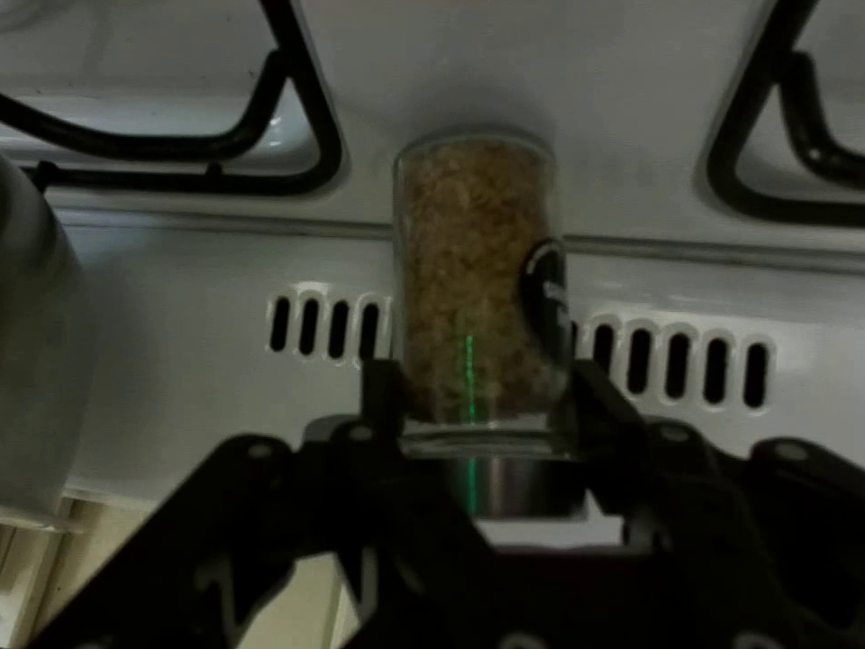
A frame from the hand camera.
How much jaw opening does the slim jar at (483, 321) require?

40 millimeters

How much length does the slim jar at (483, 321) have?

81 millimeters

